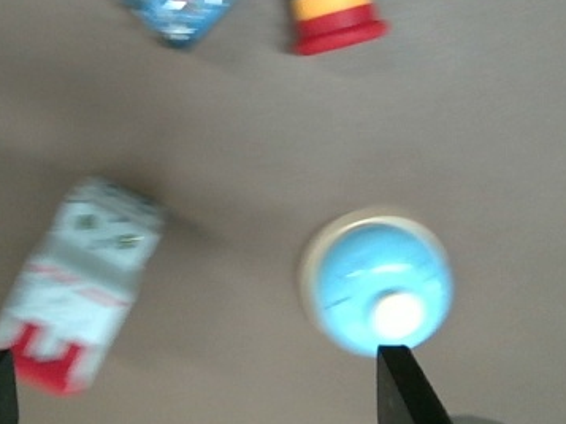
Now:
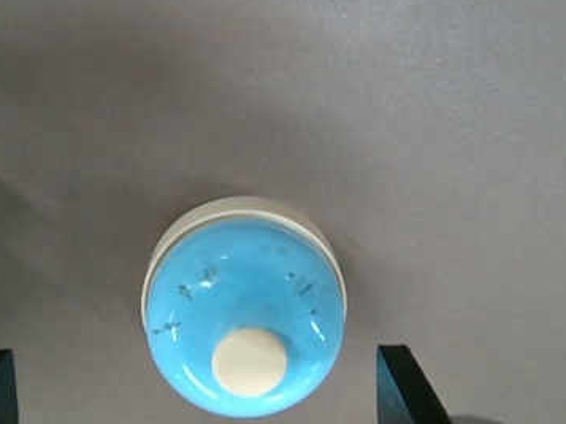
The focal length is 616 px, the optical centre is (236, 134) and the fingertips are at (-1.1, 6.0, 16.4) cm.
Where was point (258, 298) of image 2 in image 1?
[393, 274]
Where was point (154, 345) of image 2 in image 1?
[326, 316]
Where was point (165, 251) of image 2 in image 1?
[321, 254]
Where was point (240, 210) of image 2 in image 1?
[366, 219]
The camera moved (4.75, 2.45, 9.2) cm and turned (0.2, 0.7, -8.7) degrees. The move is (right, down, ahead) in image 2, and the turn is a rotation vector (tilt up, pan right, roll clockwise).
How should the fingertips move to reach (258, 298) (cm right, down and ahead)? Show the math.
Same point in image 1: (393, 274)
Lens distortion: small
Without the rotation = (393, 274) rotated by (-0.2, -0.7, 8.7) degrees = (362, 297)
Disparity in x = 362 - 258 = 104 px
Pixels from centre = 362 - 236 = 126 px
Depth = (focal length · move right - pixels from centre · move ahead) / disparity = (616 · 4.75 - 126 · 9.2) / 104 = (2926 - 1159.2) / 104 = 1766.8 / 104 = 17.0 cm
Right of the camera = (x - centre x) · depth / focal length = (258 - 236) · 17.0 / 616 = 0.6 cm
Down from the camera = (y - centre y) · depth / focal length = (298 - 134) · 17.0 / 616 = 4.5 cm
From the fingertips = (right, down, depth) - fingertips = (0.6, 4.5, 17.0) - (-1.1, 6.0, 16.4) = (1.7, -1.5, 0.6) cm
Is that point where the fingertips would close? maybe
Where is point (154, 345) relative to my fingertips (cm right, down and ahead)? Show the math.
Same point in image 1: (326, 316)
Lens distortion: small
Without the rotation = (326, 316) rotated by (-0.2, -0.7, 8.7) degrees = (290, 329)
Disparity in x = 290 - 154 = 136 px
Pixels from centre = 290 - 236 = 54 px
Depth = (focal length · move right - pixels from centre · move ahead) / disparity = (616 · 4.75 - 54 · 9.2) / 136 = (2926 - 496.8) / 136 = 2429.2 / 136 = 17.9 cm
Right of the camera = (x - centre x) · depth / focal length = (154 - 236) · 17.9 / 616 = -2.4 cm
Down from the camera = (y - centre y) · depth / focal length = (345 - 134) · 17.9 / 616 = 6.1 cm
From the fingertips = (right, down, depth) - fingertips = (-2.4, 6.1, 17.9) - (-1.1, 6.0, 16.4) = (-1.3, 0.1, 1.5) cm
Is that point where the fingertips would close? no
